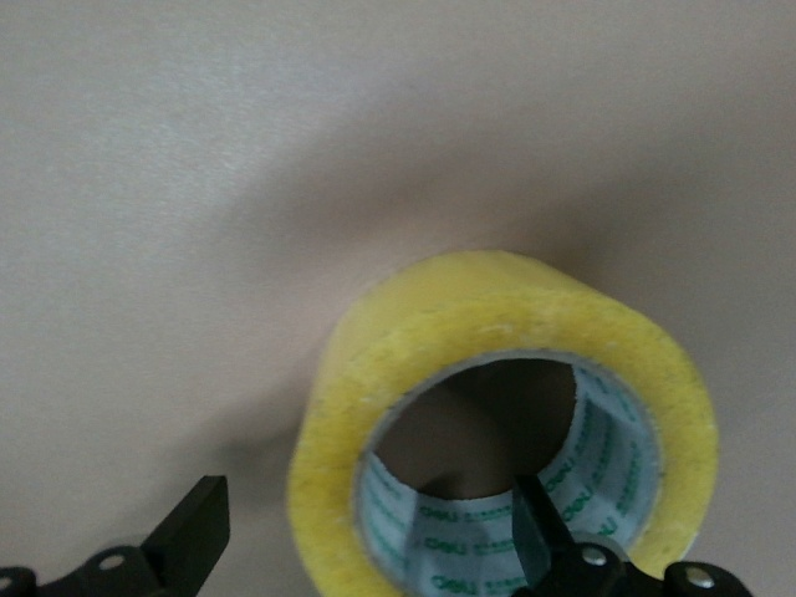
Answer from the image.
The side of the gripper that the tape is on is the right.
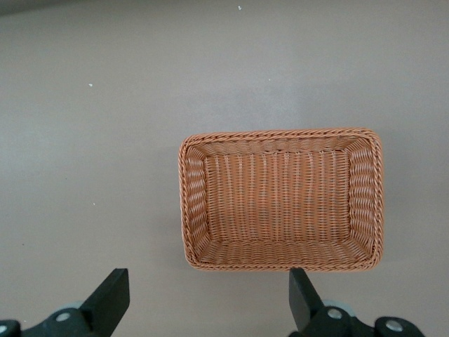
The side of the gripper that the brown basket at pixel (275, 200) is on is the right.
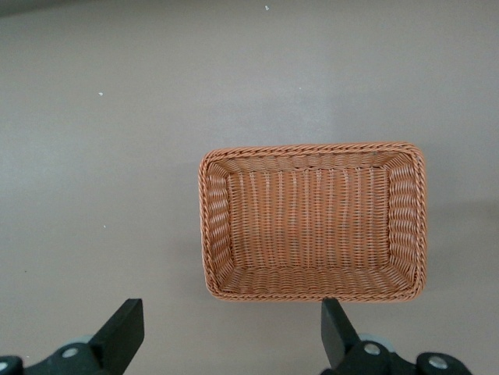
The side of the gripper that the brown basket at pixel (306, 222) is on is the right.
